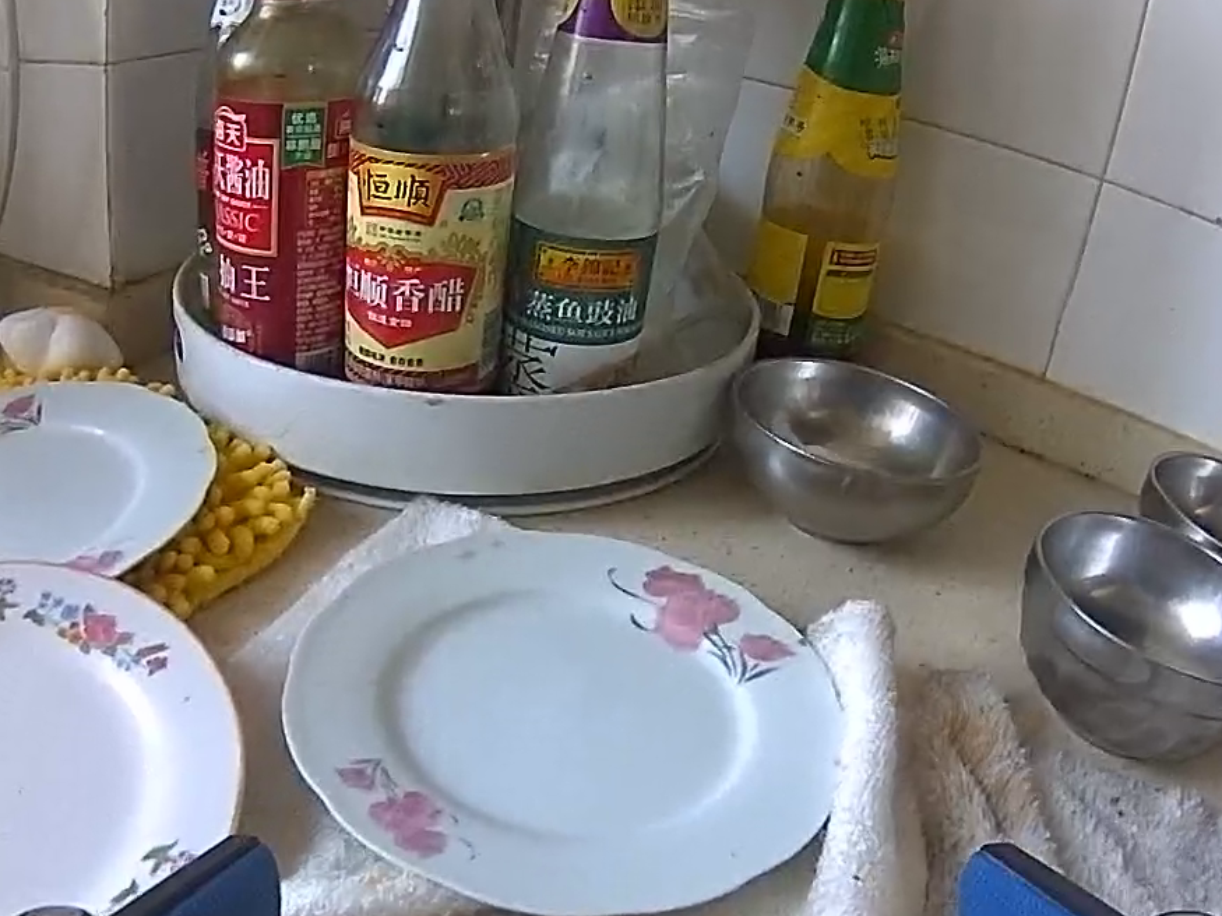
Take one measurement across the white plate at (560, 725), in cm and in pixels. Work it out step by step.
Actual span ~ 17.4 cm
Opposite edges: (284, 706), (840, 743)
Span in pixels = sqrt((840 - 284)**2 + (743 - 706)**2) = 557 px
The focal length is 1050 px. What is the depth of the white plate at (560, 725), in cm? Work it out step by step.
Depth = focal length * actual span / span in pixels = 1050 * 17.4 / 557 = 32.8 cm
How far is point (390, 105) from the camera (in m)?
0.34
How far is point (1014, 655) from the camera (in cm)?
41.8
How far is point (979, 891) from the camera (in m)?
0.12
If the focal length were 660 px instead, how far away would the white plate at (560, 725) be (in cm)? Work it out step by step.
Depth = focal length * actual span / span in pixels = 660 * 17.4 / 557 = 20.6 cm
